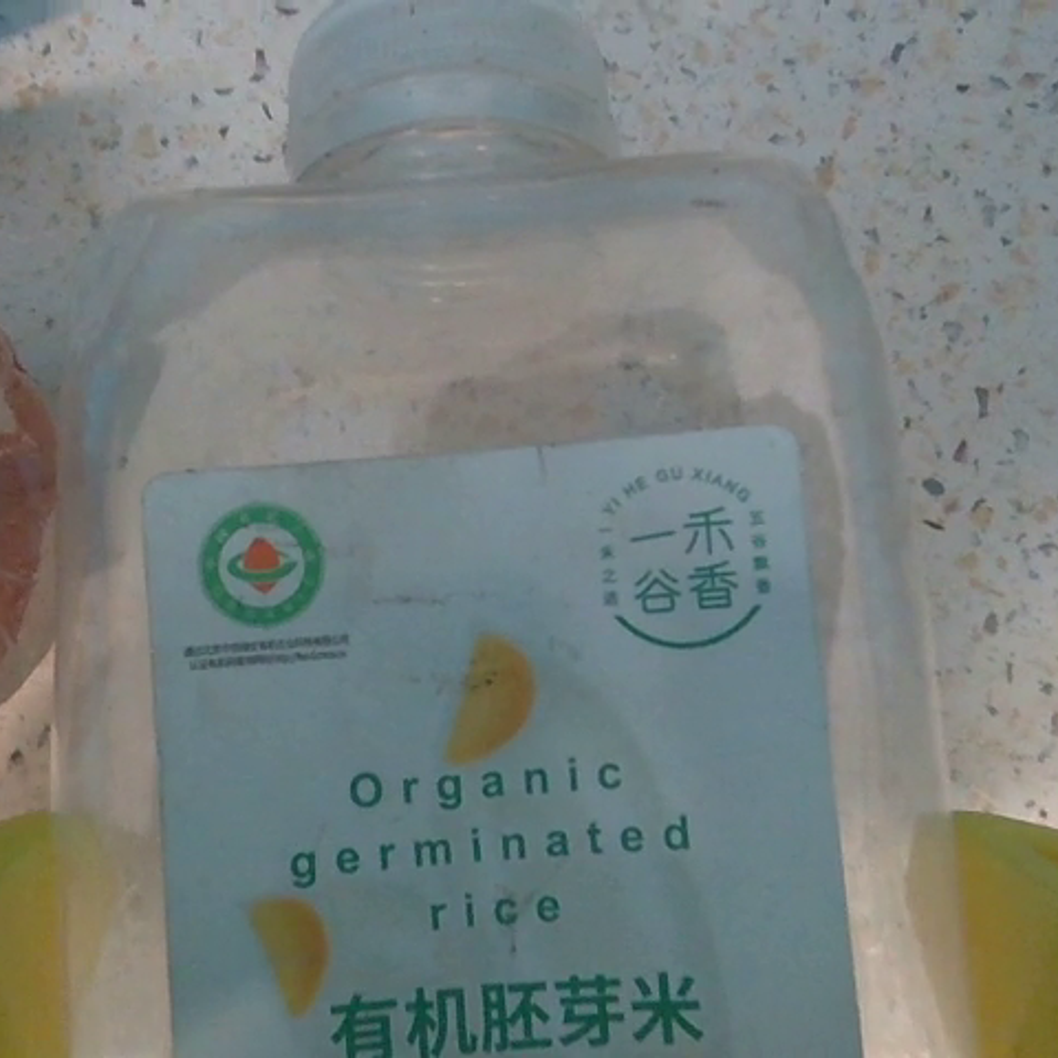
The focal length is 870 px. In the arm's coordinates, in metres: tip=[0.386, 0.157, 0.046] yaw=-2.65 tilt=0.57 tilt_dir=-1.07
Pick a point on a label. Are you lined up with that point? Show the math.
Label: at (499, 787)
Going straight down, the gripper lands at: (507, 858)
Gap right in the picture ~ 0.000 m
Gap up in the picture ~ 0.010 m
Picture right, in the arm's axes = (cos(yaw), sin(yaw)) = (cos(-2.65), sin(-2.65)) = (-0.882, -0.472)
Picture up, in the arm's axes = (-sin(yaw), cos(yaw)) = (0.472, -0.882)
Move = gap right * picture right + gap up * picture up = 0.000 * (-0.882, -0.472) + 0.010 * (0.472, -0.882) = (0.005, -0.009) m
Target = tip + move = (0.386, 0.157) + (0.005, -0.009) = (0.391, 0.148) m
Distance to move = sqrt(0.005**2 + (-0.009)**2) = 0.010 m
Lined up (within 0.02 m)? 0.010 < 0.02, so yes
